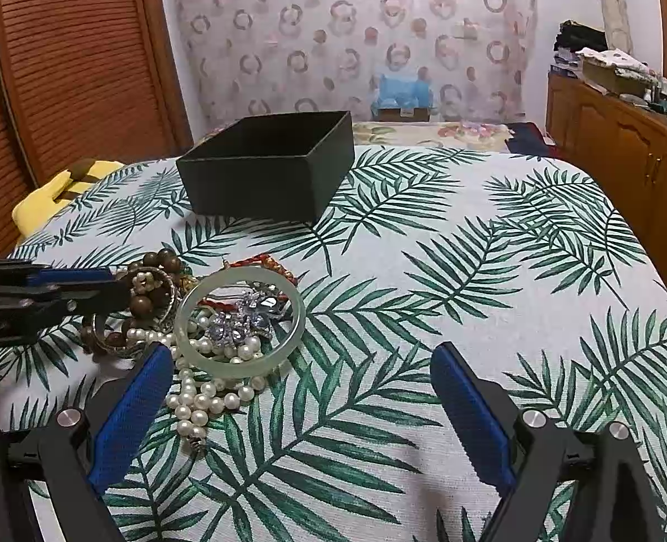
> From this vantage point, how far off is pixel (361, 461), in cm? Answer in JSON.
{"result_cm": 12.6}
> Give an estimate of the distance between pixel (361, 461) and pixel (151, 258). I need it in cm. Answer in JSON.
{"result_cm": 19.5}
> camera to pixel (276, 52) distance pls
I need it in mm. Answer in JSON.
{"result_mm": 1829}
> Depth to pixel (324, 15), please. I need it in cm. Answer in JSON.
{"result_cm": 164.5}
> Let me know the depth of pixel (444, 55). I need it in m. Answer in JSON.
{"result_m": 1.697}
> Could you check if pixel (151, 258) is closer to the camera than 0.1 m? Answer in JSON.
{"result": false}
